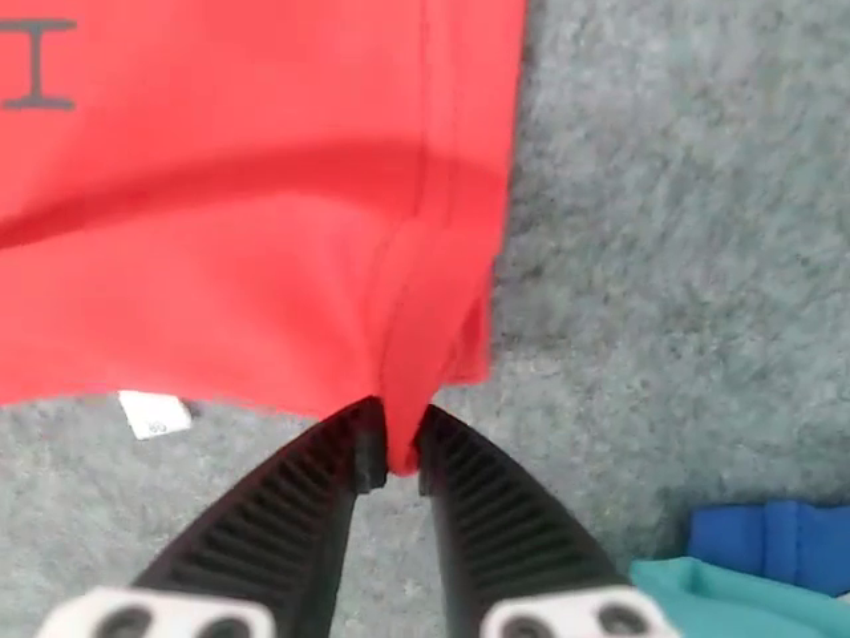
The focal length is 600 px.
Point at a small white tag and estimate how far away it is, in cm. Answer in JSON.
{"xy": [153, 416], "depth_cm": 15.2}
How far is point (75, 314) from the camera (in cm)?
12.9
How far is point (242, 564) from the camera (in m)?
0.083
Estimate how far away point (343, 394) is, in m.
0.135
